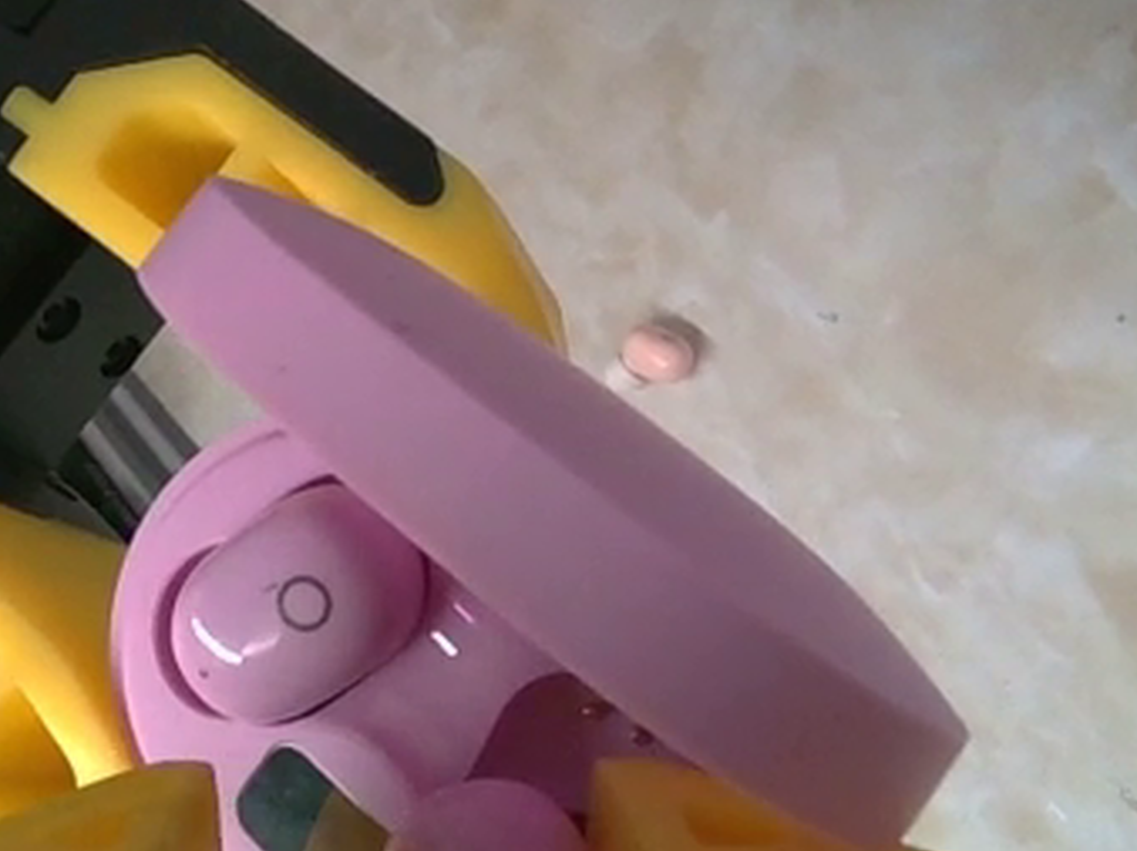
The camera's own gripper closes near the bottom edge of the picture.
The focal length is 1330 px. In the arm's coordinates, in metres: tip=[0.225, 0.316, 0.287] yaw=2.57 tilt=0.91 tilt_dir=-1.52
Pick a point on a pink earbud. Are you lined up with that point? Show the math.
Pink earbud: pixel (307, 600)
Where the gripper would land if lowered straight down: (445, 821)
Gap right in the picture ≈ -0.007 m
Gap up in the picture ≈ 0.016 m
Picture right, in the arm's axes = (cos(yaw), sin(yaw)) = (cos(2.57), sin(2.57)) = (-0.841, 0.541)
Picture up, in the arm's axes = (-sin(yaw), cos(yaw)) = (-0.541, -0.841)
Move = gap right × picture right + gap up × picture up = -0.007 × (-0.841, 0.541) + 0.016 × (-0.541, -0.841) = (-0.003, -0.017) m
Target = tip + move = (0.225, 0.316) + (-0.003, -0.017) = (0.222, 0.299) m
Length of the move = √((-0.003)² + (-0.017)²) = 0.017 m
Lined up (within 0.02 m)? 0.017 < 0.02, so yes
